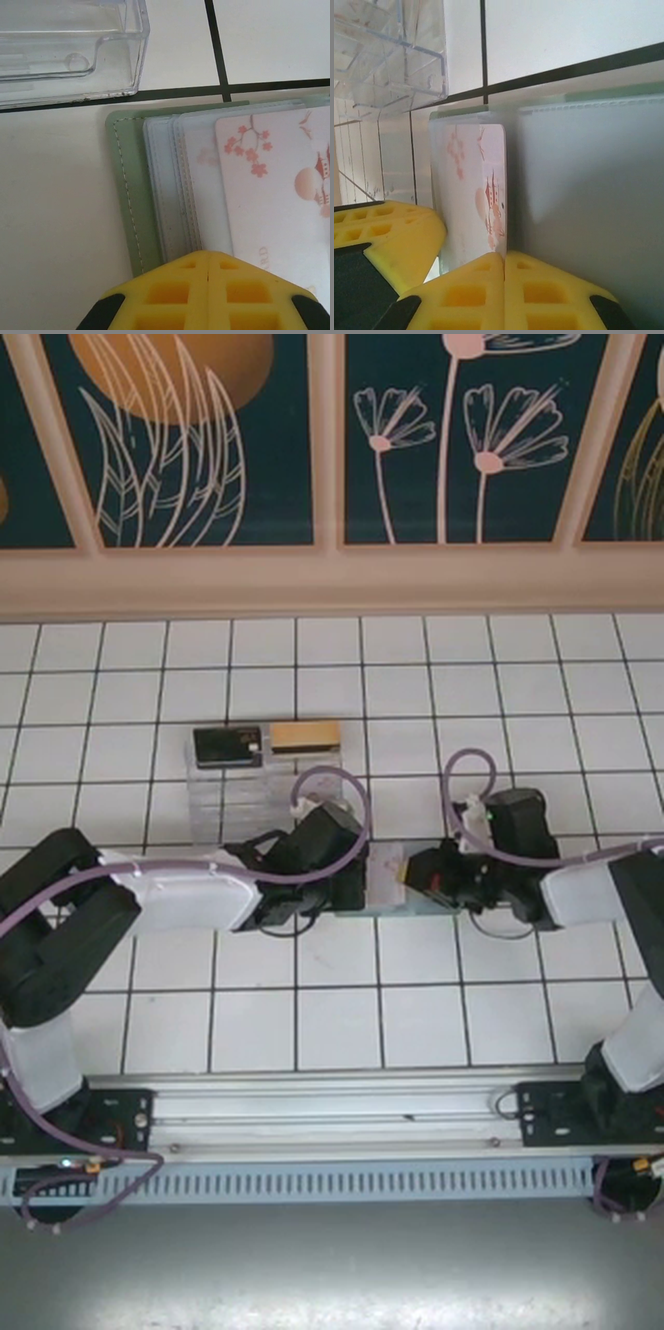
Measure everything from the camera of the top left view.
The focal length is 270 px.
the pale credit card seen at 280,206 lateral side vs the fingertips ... right
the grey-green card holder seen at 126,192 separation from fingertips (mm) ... 38
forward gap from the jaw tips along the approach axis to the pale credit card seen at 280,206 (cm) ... 2
